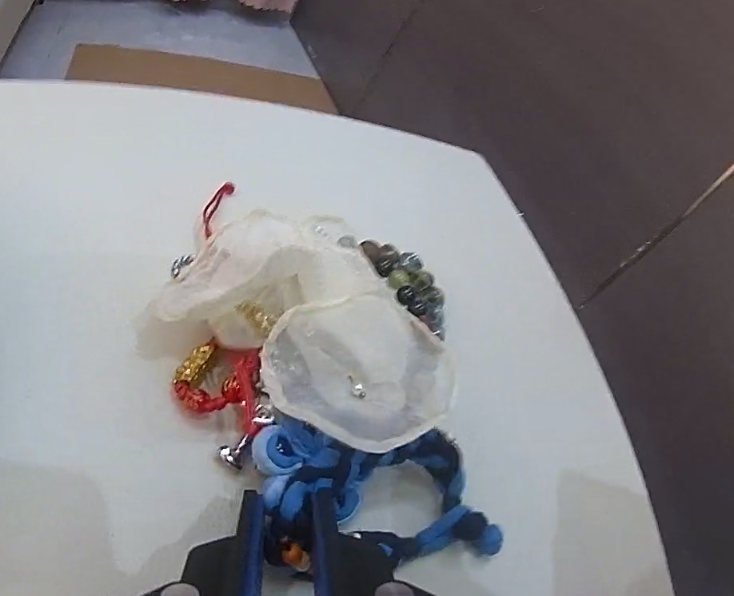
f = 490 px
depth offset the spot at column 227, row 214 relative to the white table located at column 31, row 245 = 5.1 cm.
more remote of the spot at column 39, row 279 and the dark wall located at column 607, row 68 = The dark wall located at column 607, row 68.
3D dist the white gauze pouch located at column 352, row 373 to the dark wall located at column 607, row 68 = 69.9 cm.
